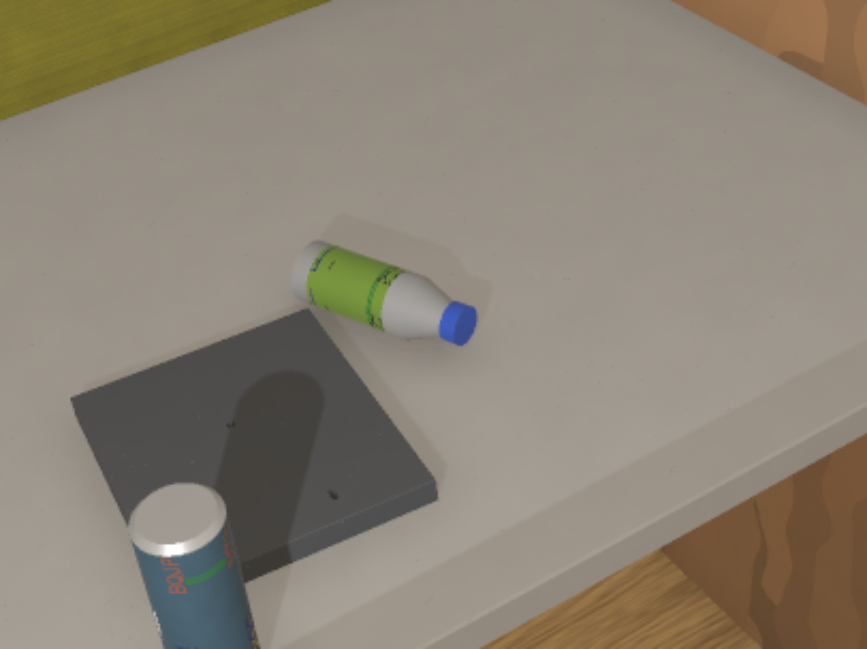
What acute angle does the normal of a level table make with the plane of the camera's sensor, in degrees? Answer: 39
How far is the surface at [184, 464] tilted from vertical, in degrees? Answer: 90
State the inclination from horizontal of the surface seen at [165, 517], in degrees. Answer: 0
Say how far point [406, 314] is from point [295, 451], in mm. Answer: 140
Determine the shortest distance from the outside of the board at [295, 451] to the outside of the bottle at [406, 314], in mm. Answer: 8
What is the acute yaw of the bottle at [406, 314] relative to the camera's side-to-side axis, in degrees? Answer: 34
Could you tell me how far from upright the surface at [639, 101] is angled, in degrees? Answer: 90
